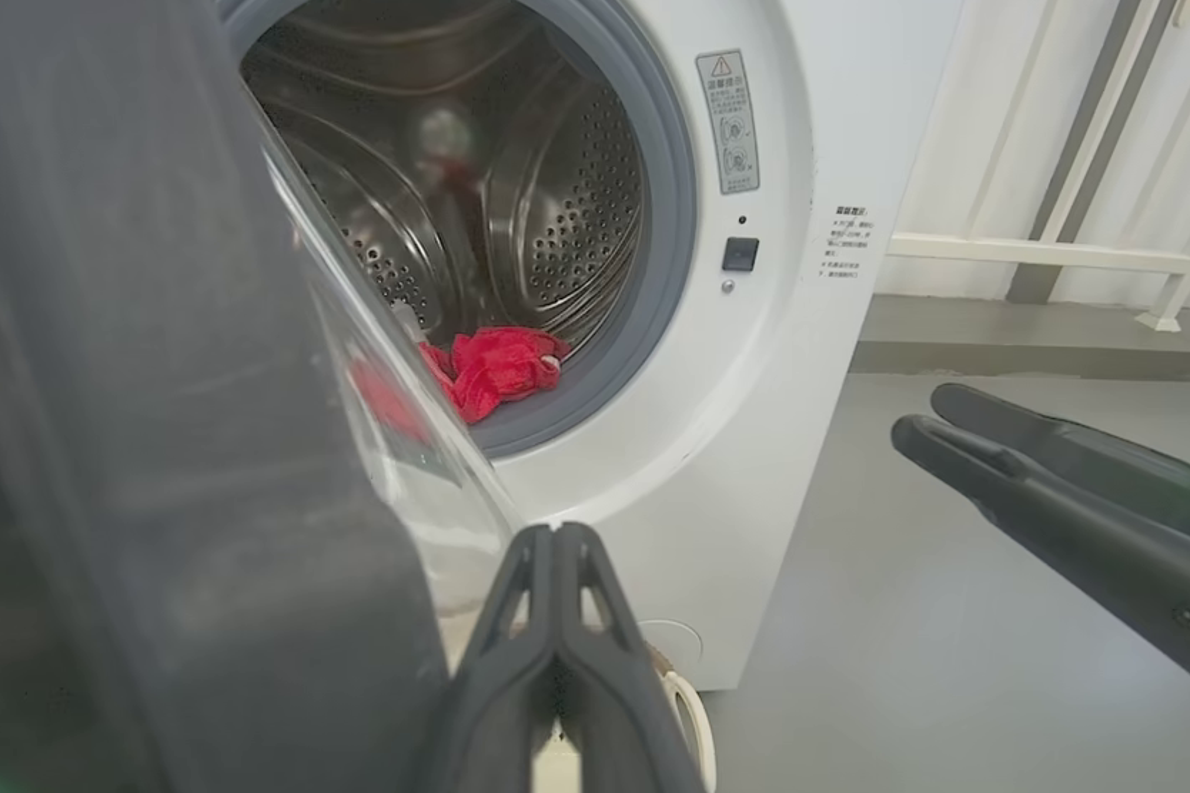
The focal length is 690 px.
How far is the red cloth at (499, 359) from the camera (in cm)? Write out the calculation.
Actual span ≈ 6.0 cm
Endpoints: (485, 328), (517, 398)
Span in pixels = √((517 − 485)² + (398 − 328)²) = 77 px
Distance = focal length × actual span ÷ span in pixels = 690 × 6.0 ÷ 77 = 53.8 cm
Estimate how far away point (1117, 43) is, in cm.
120.1
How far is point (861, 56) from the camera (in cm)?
36.9
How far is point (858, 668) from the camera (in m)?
0.72
